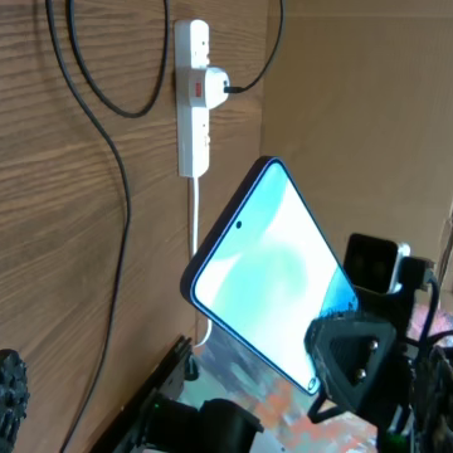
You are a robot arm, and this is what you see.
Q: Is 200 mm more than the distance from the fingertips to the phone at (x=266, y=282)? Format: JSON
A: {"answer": true}
